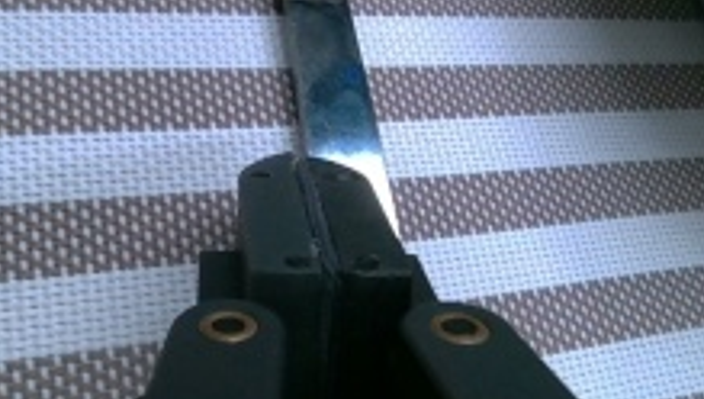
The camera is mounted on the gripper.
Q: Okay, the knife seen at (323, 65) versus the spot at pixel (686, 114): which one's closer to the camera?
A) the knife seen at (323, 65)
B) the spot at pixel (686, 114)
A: A
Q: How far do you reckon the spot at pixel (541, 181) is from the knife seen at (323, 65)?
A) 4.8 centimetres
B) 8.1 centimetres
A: A
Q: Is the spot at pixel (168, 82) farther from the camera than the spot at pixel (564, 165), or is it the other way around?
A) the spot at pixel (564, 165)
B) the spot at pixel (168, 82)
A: A
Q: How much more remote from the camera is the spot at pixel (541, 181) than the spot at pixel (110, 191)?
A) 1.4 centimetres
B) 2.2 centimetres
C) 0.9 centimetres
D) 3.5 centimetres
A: D
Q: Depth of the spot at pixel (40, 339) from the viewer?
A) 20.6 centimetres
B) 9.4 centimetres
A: B
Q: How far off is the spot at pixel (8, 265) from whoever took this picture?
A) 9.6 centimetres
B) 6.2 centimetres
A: A
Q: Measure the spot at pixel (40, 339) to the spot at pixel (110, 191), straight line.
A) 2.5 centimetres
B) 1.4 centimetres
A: A
